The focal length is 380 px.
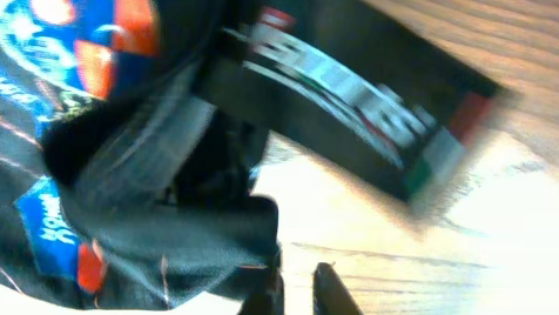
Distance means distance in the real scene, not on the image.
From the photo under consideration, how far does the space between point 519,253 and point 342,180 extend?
127 millimetres

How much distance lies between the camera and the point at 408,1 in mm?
115

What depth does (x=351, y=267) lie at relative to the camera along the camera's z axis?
190 mm

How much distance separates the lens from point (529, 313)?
24.9cm

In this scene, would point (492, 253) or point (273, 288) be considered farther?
point (492, 253)

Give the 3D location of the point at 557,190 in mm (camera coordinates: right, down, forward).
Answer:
(135, 16, 177)

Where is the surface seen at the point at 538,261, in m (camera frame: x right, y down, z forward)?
(0.150, 0.060, 0.213)

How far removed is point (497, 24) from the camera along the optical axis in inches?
4.83

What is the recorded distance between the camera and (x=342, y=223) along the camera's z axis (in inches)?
6.68

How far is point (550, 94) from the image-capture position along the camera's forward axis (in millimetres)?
143

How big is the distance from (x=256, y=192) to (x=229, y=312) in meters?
0.081

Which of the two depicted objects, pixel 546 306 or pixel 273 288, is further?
pixel 546 306

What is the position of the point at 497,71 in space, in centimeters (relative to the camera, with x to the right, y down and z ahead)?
(7.9, -3.1, 13.3)

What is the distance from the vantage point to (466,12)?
0.119 metres

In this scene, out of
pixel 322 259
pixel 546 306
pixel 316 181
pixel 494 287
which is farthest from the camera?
pixel 546 306

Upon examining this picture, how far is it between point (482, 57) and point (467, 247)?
0.108 meters

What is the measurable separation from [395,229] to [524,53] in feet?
0.299

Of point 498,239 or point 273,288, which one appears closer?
point 273,288

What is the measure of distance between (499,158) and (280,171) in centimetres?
9.5

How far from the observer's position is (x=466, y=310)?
235 millimetres

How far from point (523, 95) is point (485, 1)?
4.5cm

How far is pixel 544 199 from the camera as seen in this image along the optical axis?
180 mm

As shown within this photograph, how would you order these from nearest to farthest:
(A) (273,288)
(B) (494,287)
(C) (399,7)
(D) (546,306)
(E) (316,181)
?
(A) (273,288) < (C) (399,7) < (E) (316,181) < (B) (494,287) < (D) (546,306)
